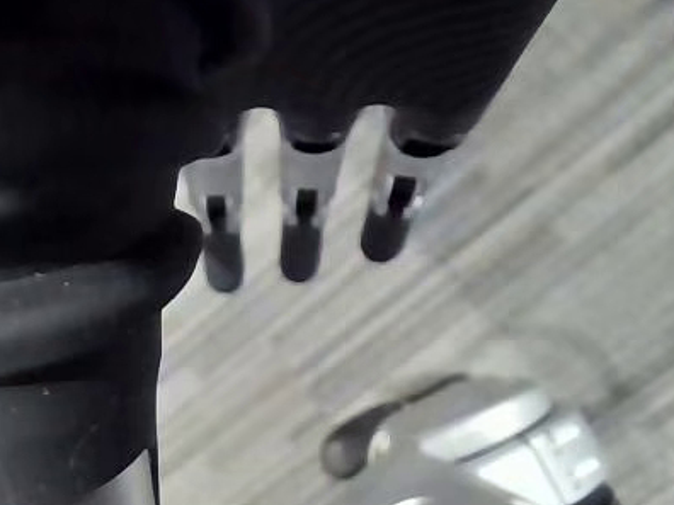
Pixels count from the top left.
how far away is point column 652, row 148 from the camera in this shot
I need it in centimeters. about 58.6 centimeters
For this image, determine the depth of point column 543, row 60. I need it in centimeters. about 62.7 centimeters
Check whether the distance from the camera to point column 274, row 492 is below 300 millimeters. no
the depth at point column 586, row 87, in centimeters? about 61.2 centimeters
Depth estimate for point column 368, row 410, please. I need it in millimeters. about 573 millimeters
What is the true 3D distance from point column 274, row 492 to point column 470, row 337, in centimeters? about 28.7 centimeters
